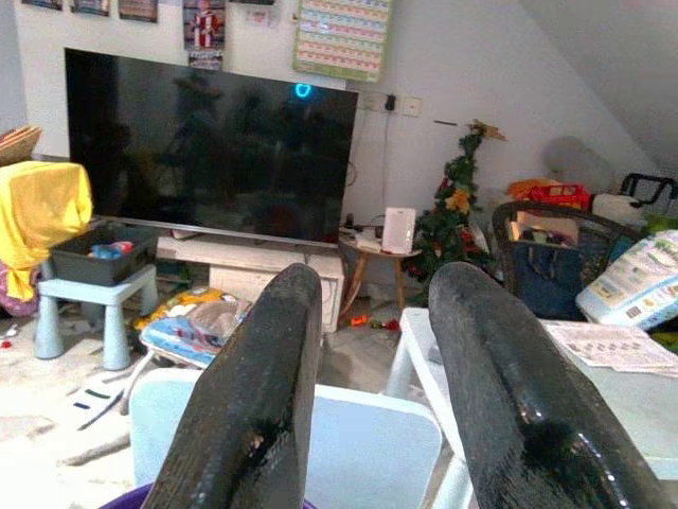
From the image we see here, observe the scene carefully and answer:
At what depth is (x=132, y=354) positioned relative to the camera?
145.4 cm

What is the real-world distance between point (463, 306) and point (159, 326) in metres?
1.144

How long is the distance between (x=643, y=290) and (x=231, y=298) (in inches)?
52.23

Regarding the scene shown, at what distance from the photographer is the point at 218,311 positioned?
1.386m

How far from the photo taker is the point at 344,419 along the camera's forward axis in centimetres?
48.6

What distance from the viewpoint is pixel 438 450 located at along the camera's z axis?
0.499m

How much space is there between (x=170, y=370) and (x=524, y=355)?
48.9 centimetres

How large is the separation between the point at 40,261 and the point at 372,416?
1253 millimetres

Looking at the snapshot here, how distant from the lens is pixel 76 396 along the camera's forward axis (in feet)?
4.129

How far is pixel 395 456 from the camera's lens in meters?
0.497

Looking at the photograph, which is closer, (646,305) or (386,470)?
(386,470)

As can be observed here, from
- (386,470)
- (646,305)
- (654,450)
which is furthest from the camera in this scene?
(646,305)

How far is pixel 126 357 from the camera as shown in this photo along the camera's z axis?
1.399m

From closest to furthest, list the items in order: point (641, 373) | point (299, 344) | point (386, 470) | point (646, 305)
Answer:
point (299, 344)
point (386, 470)
point (641, 373)
point (646, 305)

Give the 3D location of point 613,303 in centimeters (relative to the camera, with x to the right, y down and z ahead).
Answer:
(81.9, 15.6, 125.9)

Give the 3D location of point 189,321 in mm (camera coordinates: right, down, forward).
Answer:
(-415, 200, 1210)

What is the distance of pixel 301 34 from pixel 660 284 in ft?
4.952

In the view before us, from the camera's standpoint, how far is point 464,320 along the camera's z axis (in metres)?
0.078

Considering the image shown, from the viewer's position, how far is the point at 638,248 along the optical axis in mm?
1339

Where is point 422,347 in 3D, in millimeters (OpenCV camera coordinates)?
(192, 217, 965)

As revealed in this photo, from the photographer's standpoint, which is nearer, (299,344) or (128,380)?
(299,344)
